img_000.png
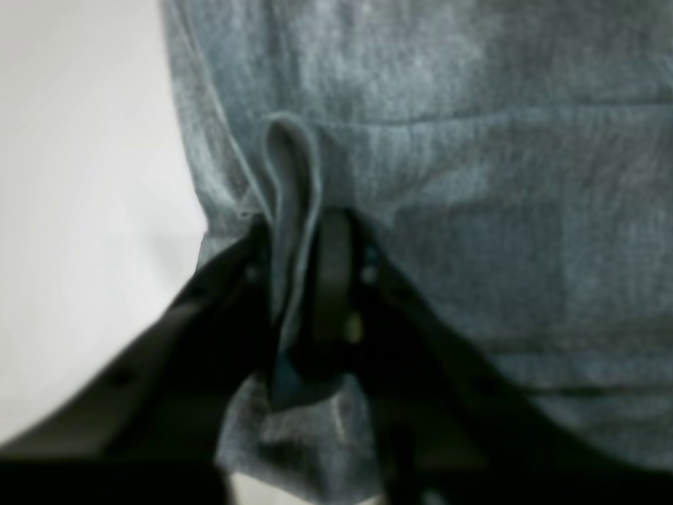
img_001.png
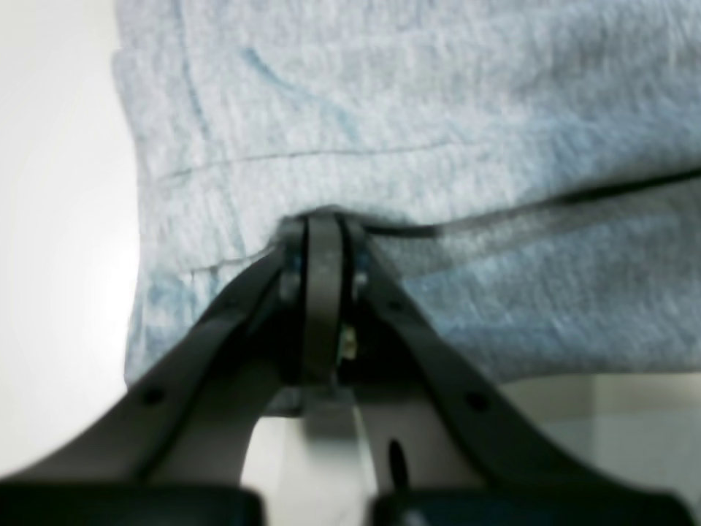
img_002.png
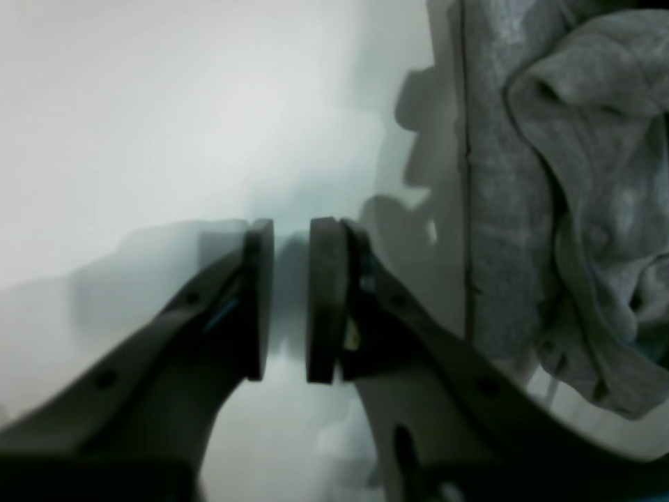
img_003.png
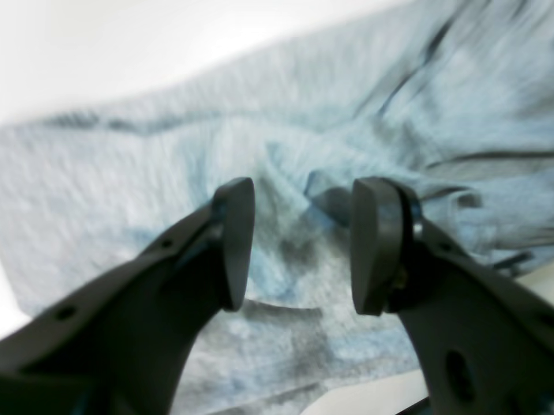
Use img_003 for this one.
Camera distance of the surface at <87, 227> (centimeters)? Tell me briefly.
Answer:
Looks like 14.5 cm.
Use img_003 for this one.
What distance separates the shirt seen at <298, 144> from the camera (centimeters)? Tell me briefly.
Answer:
Depth: 14.9 cm.
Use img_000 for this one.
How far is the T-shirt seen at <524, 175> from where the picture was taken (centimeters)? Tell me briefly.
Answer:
It's about 12.4 cm away.
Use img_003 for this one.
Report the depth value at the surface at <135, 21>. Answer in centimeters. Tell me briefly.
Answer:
The camera is 14.9 cm from the surface at <135, 21>.
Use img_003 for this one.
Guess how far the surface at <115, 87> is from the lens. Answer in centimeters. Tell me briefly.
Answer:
15.0 cm, roughly.
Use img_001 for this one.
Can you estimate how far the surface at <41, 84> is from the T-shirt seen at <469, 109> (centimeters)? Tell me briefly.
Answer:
It comes to 13.3 cm.
